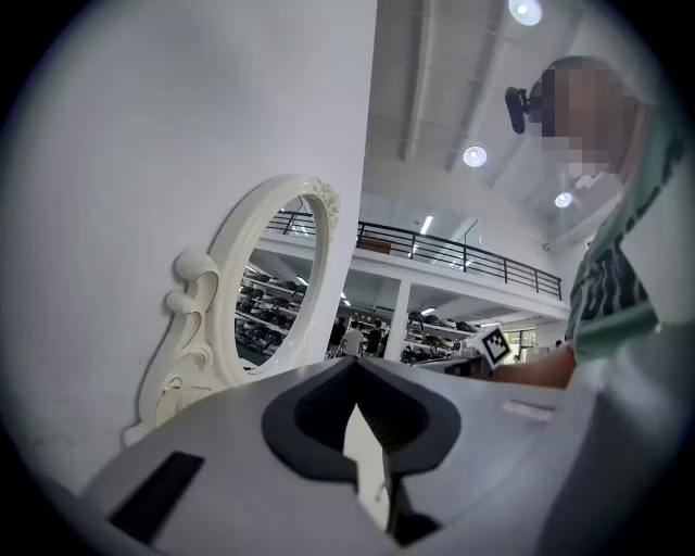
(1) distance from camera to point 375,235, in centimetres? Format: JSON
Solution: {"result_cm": 424.4}
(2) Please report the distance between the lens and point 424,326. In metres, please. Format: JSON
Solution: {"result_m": 3.112}
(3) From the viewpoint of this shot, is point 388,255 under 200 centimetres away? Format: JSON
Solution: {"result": false}
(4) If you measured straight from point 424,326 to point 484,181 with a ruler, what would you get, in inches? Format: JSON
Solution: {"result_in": 166.3}
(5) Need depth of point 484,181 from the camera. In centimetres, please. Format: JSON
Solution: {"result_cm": 334.9}
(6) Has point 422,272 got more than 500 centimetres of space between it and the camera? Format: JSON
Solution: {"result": false}
